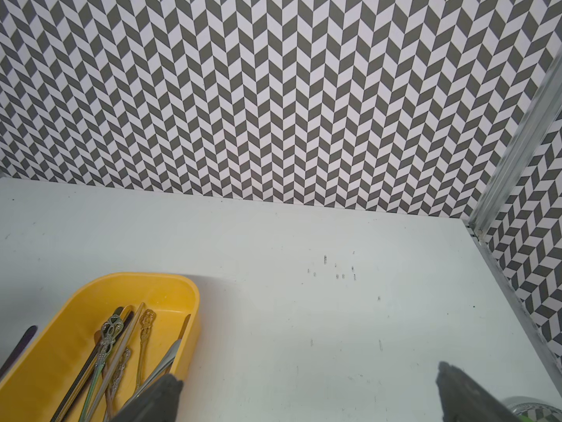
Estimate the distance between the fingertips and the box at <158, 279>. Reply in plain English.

That's about 32.6 centimeters.

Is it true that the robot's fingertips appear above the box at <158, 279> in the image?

No.

